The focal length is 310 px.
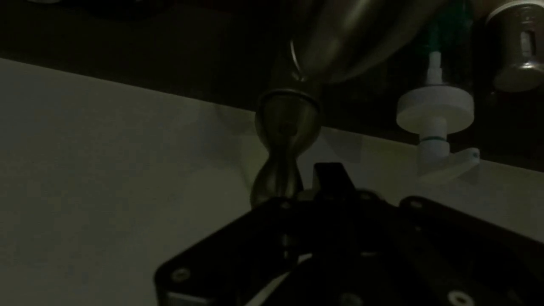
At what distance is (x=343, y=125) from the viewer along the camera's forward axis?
33.8 cm

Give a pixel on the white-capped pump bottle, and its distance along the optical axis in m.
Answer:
[434, 109], 0.247 m

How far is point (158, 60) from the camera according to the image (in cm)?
34.0

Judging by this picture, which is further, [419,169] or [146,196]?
[146,196]

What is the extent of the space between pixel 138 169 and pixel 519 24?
374mm

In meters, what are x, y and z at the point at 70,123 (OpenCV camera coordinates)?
(-0.214, -0.032, 0.329)

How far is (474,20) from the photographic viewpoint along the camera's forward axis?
0.284m

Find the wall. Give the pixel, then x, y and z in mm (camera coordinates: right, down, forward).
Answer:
[128,191], at (-148, 38, 317)

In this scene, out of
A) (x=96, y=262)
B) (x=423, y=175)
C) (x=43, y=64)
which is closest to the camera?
(x=423, y=175)

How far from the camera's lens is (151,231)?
31.0 cm

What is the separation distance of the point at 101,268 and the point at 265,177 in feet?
0.778

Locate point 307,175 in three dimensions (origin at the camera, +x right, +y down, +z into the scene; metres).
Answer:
(0.036, 0.023, 0.333)

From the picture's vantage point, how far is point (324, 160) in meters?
0.337

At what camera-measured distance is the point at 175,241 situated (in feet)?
1.018

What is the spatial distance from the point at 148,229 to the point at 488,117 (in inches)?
14.33

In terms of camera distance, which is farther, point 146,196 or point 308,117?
point 146,196

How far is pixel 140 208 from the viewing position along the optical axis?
314 mm

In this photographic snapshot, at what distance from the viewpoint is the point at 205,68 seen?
34.1 cm

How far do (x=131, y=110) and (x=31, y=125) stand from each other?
3.98 inches
